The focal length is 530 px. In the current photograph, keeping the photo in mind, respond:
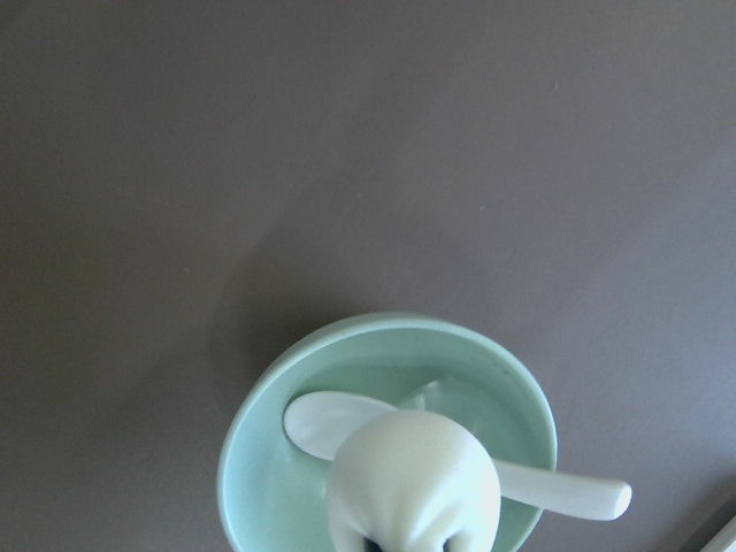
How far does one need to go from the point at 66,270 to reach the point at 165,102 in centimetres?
7.9

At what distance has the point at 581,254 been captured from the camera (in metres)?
0.252

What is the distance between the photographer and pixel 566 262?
9.91 inches

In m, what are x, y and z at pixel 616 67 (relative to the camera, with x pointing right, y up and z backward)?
(0.107, 0.092, -0.230)

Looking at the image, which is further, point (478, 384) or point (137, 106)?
point (478, 384)

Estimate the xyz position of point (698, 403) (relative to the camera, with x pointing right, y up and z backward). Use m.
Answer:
(0.177, -0.067, -0.287)

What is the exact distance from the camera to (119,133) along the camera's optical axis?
0.207 m

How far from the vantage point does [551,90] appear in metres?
0.229

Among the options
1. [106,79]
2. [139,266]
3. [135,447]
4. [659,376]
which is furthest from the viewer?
[659,376]

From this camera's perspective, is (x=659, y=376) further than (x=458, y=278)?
Yes

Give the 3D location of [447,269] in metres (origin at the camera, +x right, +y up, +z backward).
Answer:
(0.036, 0.004, -0.244)

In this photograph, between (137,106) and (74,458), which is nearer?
(137,106)

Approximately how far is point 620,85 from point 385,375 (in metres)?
0.163

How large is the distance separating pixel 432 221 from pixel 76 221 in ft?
0.482

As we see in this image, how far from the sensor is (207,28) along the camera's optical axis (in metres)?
0.202

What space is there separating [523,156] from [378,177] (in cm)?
6.5

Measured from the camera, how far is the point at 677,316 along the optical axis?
0.270m

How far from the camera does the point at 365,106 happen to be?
219mm

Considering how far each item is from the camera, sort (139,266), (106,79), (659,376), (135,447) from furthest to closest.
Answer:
(659,376)
(135,447)
(139,266)
(106,79)

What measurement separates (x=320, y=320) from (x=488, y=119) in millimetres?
114

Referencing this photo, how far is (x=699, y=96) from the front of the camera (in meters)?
0.240

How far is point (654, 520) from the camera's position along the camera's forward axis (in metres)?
0.305

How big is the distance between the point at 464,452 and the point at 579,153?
153mm
